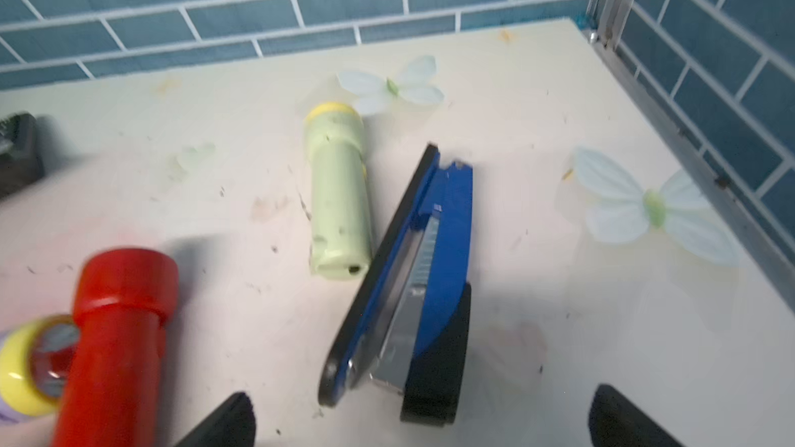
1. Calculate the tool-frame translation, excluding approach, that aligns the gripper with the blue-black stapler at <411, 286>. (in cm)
0.2 cm left, then 2.5 cm down
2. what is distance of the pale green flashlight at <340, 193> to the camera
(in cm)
21.4 cm
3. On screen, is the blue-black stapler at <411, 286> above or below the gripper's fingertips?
Above
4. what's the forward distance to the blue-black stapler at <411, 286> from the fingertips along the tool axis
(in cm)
7.8 cm
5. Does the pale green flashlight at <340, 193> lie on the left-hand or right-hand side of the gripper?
Left
